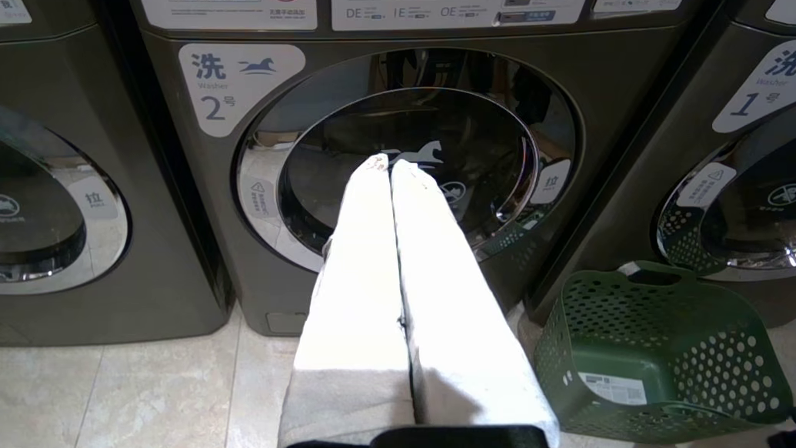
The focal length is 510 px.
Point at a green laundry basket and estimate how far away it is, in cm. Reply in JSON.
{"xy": [657, 358], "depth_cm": 119.9}
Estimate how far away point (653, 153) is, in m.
0.781
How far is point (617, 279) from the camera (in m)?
1.033
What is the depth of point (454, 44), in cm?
58.9
